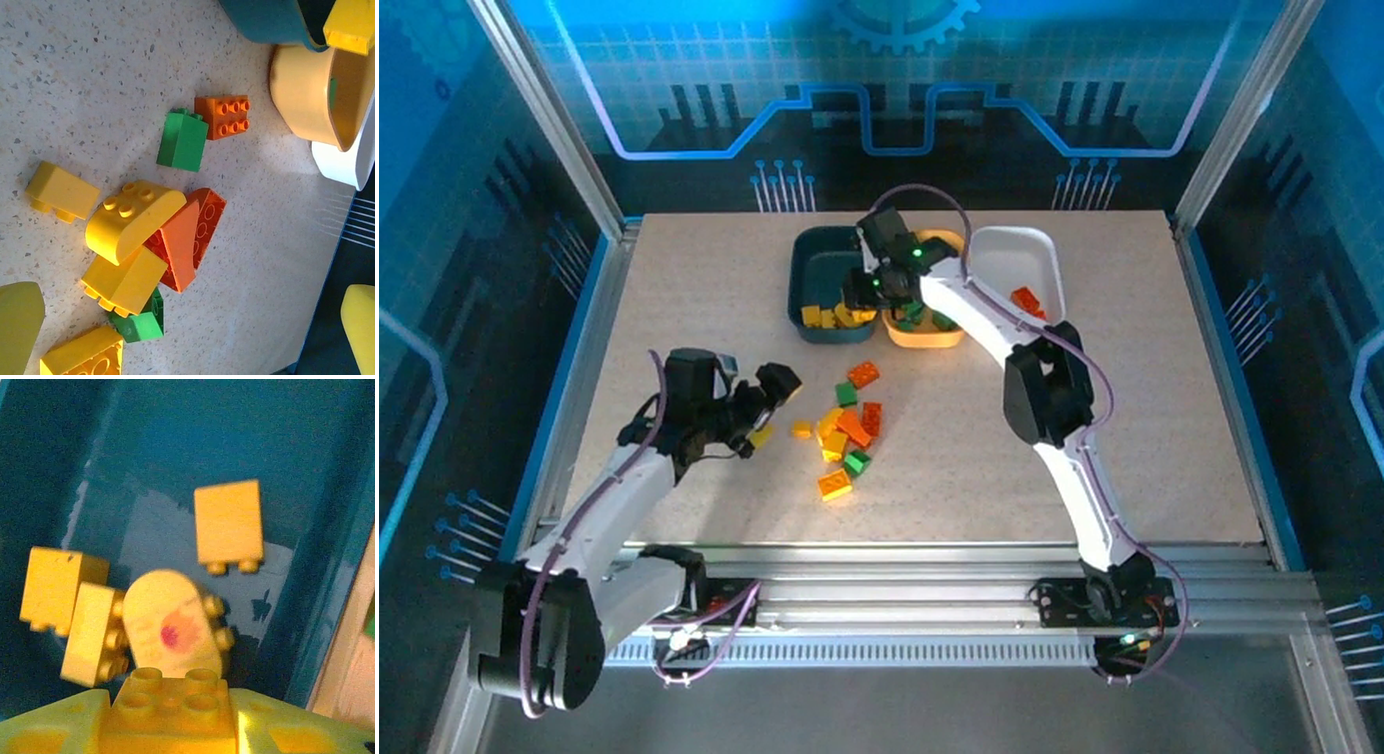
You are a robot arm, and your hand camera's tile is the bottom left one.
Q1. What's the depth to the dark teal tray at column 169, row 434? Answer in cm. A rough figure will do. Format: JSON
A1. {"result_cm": 20}

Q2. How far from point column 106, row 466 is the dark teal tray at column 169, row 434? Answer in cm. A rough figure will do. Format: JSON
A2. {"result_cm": 4}

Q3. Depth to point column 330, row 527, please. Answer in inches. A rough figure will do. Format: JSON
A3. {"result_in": 6}

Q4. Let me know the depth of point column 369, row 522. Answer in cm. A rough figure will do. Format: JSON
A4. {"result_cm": 11}

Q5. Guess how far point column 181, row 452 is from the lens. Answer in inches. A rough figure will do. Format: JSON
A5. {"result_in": 8}

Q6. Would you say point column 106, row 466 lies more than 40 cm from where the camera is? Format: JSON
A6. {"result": false}

